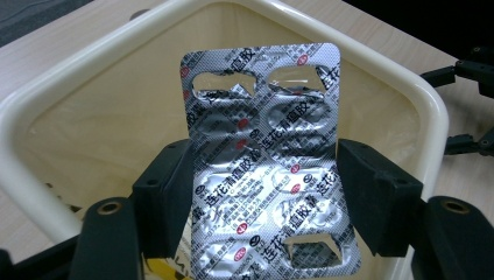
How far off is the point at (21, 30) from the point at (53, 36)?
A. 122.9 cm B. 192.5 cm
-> A
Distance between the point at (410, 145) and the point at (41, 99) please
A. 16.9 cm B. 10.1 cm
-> A
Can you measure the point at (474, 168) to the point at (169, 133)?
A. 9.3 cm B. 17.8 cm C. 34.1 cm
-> C
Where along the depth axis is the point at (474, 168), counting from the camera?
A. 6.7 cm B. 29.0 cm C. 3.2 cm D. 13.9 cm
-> B
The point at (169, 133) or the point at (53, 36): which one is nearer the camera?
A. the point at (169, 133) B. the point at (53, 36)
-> A
